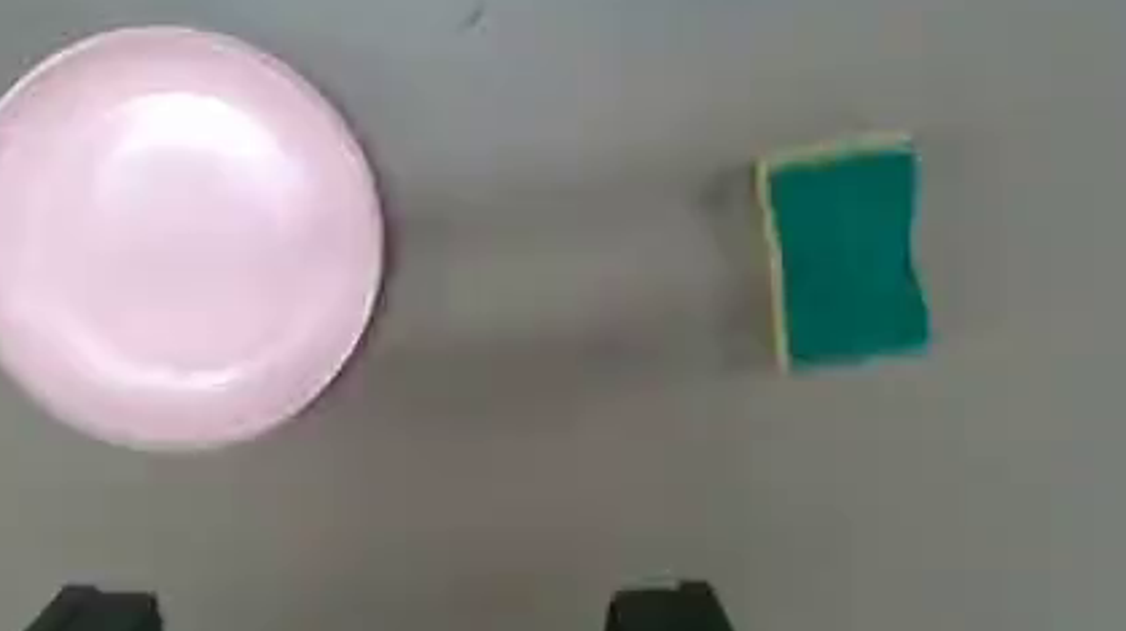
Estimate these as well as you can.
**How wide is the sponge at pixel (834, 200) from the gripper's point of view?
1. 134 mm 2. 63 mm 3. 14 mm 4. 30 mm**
2.

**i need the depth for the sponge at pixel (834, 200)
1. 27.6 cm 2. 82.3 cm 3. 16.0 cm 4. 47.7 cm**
4.

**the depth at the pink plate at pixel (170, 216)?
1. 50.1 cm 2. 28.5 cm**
1.

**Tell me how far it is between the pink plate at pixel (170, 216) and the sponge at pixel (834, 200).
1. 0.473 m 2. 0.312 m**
2.

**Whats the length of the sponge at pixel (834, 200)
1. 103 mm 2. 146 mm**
1.

